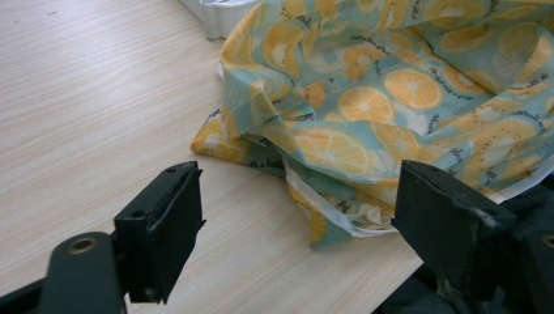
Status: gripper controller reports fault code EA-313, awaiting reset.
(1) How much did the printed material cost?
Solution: Can't tell from a photo.
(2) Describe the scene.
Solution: A crumpled piece of fabric or a soft bag with a fruit print lies on a pale wood-grain surface. Two dark gripper jaws reach in from the lower part of the view, and part of a white object shows at the top edge.
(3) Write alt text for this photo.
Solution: Black gripper jaws in front of crumpled, citrus-patterned material on a light wood-grain table.
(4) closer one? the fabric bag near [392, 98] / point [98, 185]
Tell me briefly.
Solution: It's point [98, 185].
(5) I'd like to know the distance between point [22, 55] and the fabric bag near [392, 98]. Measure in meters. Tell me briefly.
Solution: Close to 0.334 meters.
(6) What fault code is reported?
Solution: EA-313
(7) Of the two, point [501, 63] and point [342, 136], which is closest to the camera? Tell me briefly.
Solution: Closer: point [342, 136]
